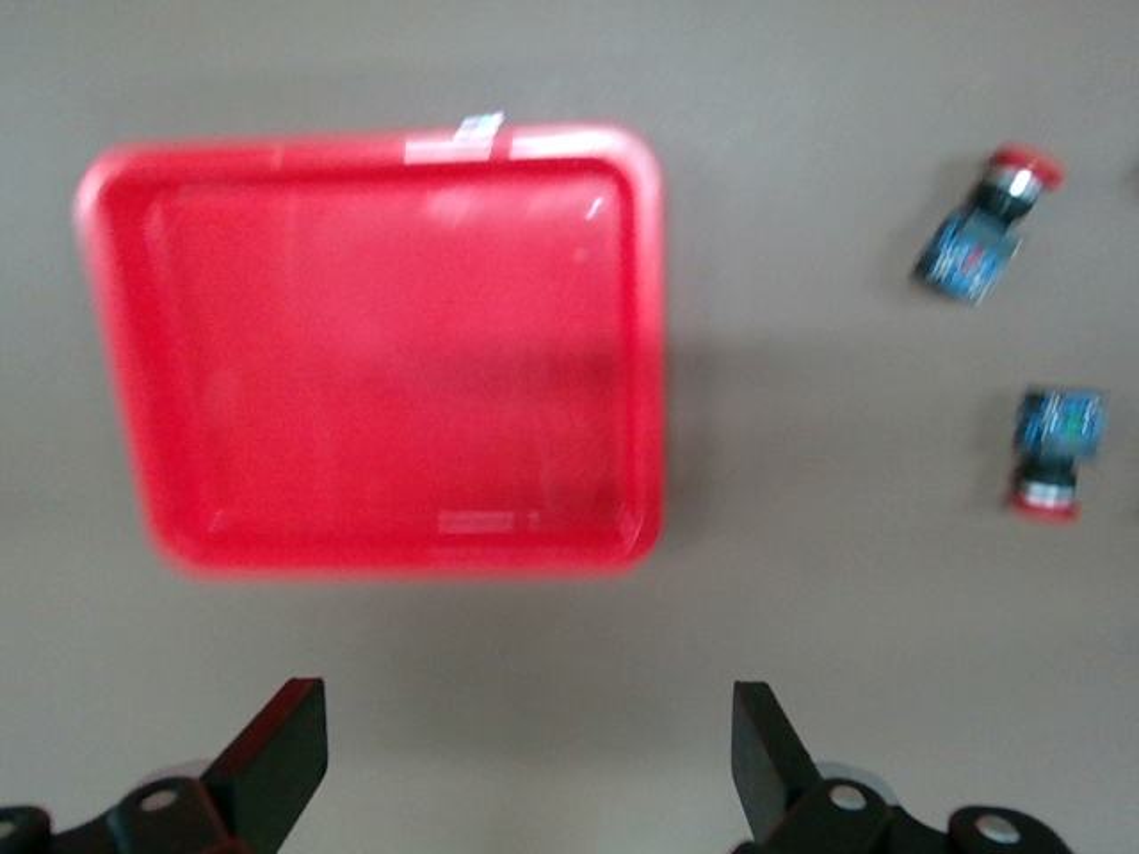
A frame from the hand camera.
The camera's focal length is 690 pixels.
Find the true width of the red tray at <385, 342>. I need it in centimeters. 33.0
